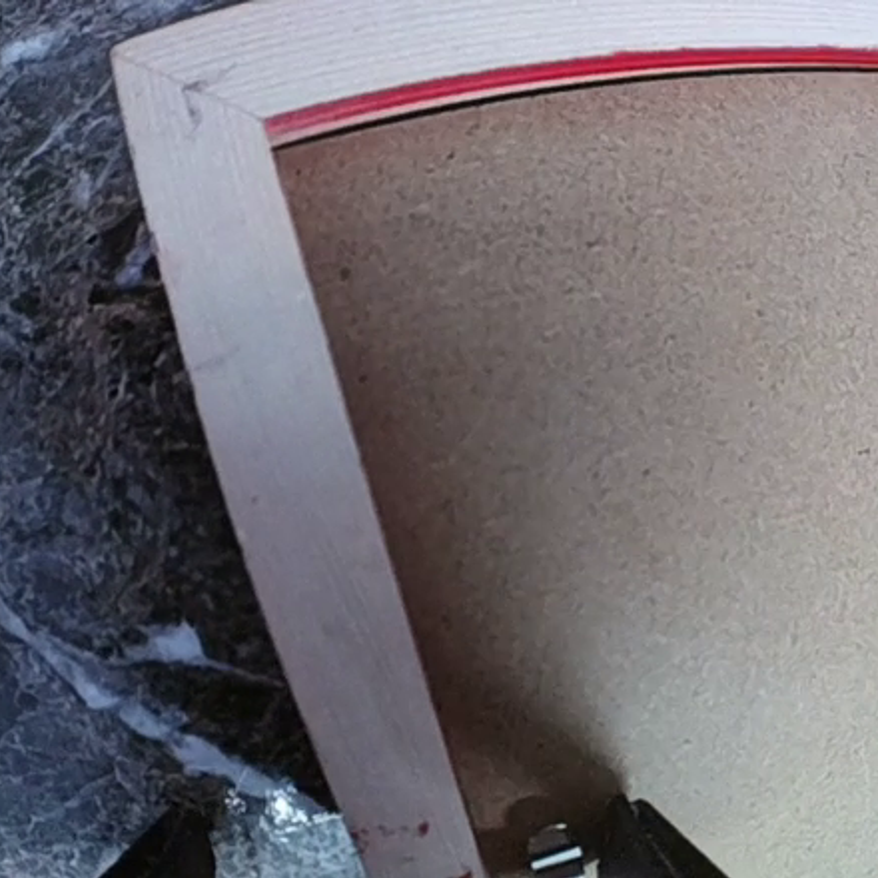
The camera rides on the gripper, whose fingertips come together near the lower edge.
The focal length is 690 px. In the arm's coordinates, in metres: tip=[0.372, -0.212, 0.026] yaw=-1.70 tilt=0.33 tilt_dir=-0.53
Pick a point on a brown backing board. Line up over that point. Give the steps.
Brown backing board: pixel (691, 348)
Going straight down, the gripper lands at: (408, 844)
Error right in the picture: about 0.042 m
Error up in the picture: about 0.071 m
Picture right, in the arm's axes = (cos(yaw), sin(yaw)) = (cos(-1.70), sin(-1.70)) = (-0.129, -0.992)
Picture up, in the arm's axes = (-sin(yaw), cos(yaw)) = (0.992, -0.129)
Move = error right * picture right + error up * picture up = 0.042 * (-0.129, -0.992) + 0.071 * (0.992, -0.129) = (0.065, -0.051) m
Target = tip + move = (0.372, -0.212) + (0.065, -0.051) = (0.437, -0.263) m
Length of the move = sqrt(0.065^2 + (-0.051)^2) = 0.083 m
Lined up to begin with (within 0.02 m)? 0.083 >= 0.02, so no
